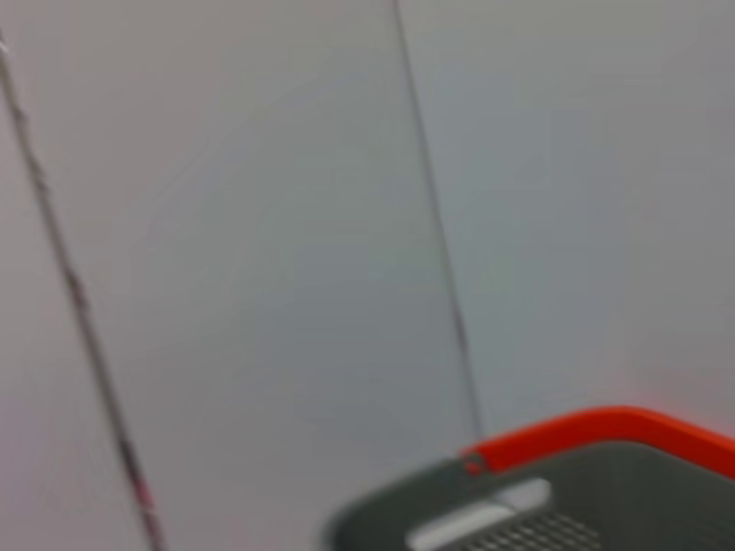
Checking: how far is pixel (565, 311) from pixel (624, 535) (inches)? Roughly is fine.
7 inches

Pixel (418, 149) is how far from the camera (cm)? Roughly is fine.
70 centimetres

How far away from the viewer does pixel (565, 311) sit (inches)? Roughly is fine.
23 inches

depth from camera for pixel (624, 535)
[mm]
534 millimetres

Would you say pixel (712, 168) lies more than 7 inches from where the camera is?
Yes

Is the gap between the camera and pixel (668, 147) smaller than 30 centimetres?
No

